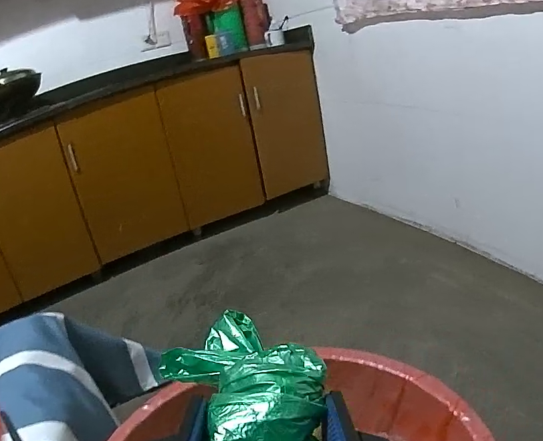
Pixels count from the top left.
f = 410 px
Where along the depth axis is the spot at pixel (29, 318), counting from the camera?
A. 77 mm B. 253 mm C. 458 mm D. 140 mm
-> C
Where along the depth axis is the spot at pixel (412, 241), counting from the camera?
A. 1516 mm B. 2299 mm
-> A
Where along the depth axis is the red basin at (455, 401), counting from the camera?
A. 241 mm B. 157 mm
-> A
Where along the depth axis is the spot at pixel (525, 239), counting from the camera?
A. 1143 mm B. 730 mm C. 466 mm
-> A
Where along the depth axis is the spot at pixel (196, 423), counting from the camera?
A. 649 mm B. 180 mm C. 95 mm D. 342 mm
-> C
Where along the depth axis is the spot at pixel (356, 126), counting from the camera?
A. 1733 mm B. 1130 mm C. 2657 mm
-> A
